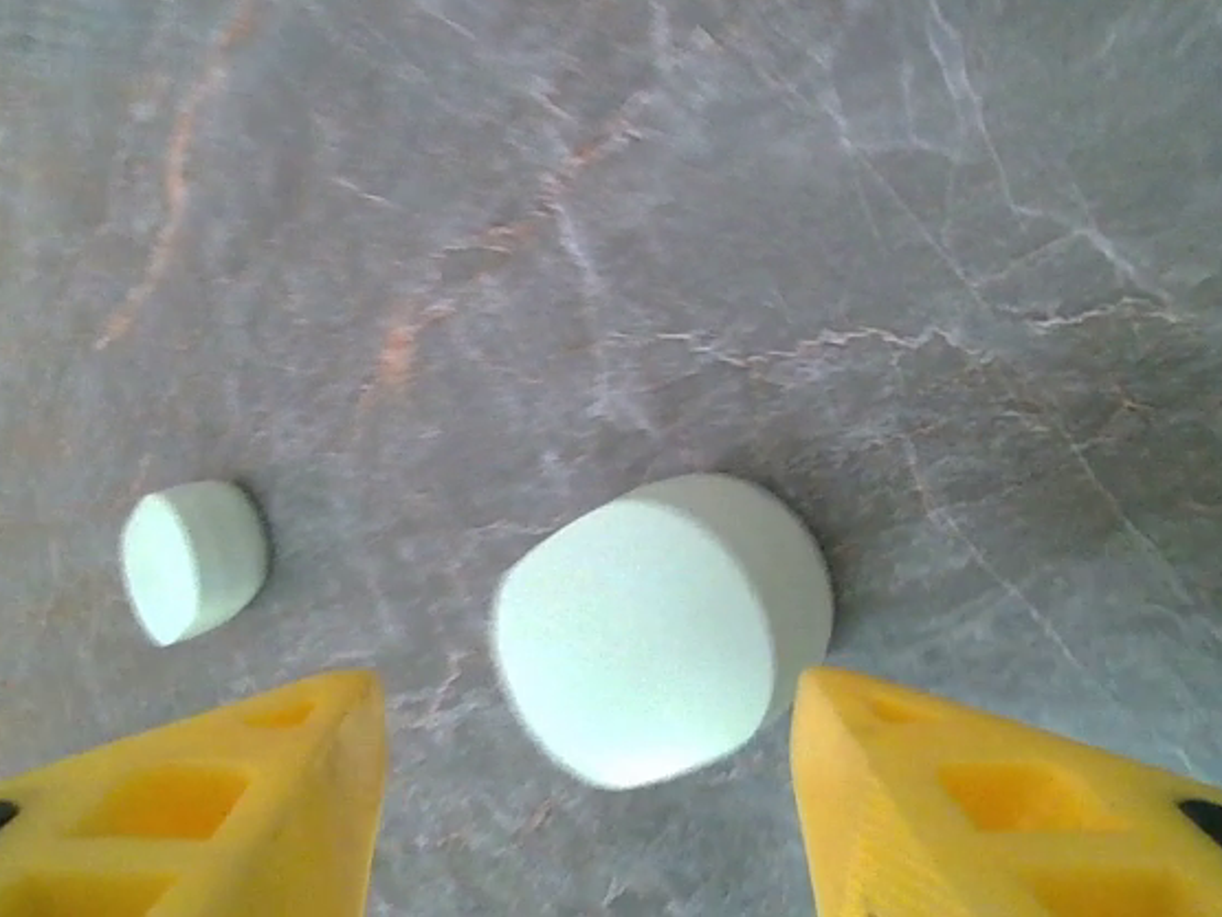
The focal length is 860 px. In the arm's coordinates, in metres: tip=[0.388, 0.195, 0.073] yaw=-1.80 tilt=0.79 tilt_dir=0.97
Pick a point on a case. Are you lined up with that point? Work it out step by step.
Case: at (662, 627)
Where the gripper would land if lowered straight down: (743, 619)
Gap right in the picture ≈ -0.012 m
Gap up in the picture ≈ -0.005 m
Picture right, in the arm's axes = (cos(yaw), sin(yaw)) = (cos(-1.80), sin(-1.80)) = (-0.227, -0.974)
Picture up, in the arm's axes = (-sin(yaw), cos(yaw)) = (0.974, -0.227)
Move = gap right × picture right + gap up × picture up = -0.012 × (-0.227, -0.974) + (-0.005) × (0.974, -0.227) = (-0.002, 0.013) m
Target = tip + move = (0.388, 0.195) + (-0.002, 0.013) = (0.386, 0.208) m
Length of the move = √((-0.002)² + 0.013²) = 0.013 m
Lined up (within 0.02 m)? 0.013 < 0.02, so yes
